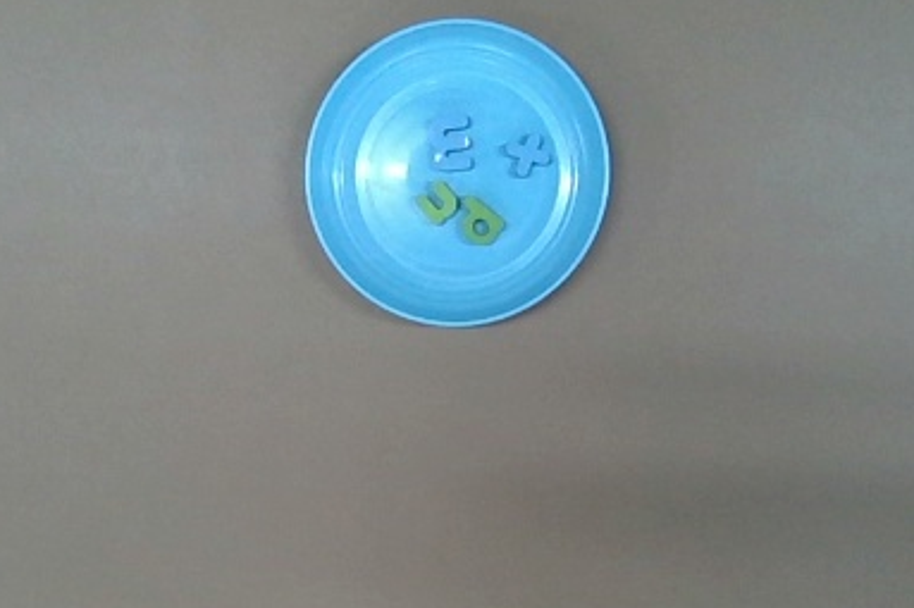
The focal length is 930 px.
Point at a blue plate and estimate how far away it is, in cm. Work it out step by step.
Pixel: (457, 151)
Edges: (458, 20), (458, 325)
Span in pixels = 325 - 20 = 305 px
Real span ~ 19.9 cm
Depth = focal length * real span / span in pixels = 930 * 19.9 / 305 = 60.7 cm
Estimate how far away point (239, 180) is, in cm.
64.2
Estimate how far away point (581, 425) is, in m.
0.646
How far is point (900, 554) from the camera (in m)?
0.640
